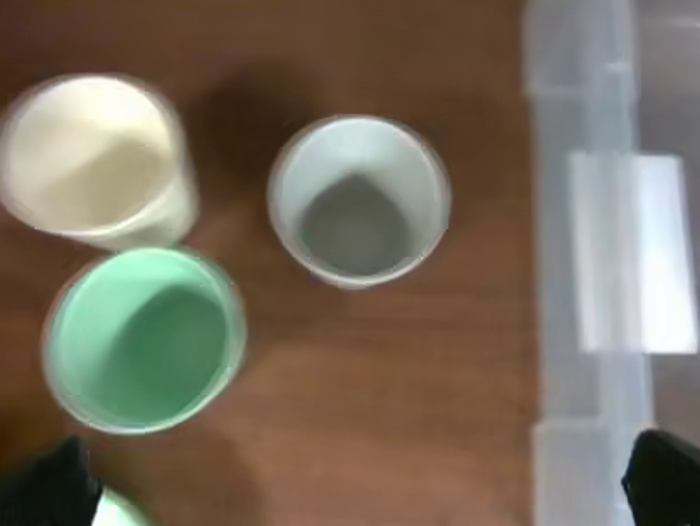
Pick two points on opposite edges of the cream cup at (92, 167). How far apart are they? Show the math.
True span ≈ 7.9 cm
Endpoints: (92, 75), (92, 245)
Span in pixels = 245 - 75 = 170 px
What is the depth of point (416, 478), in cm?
31.1
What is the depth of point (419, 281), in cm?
33.4
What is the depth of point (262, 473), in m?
0.307
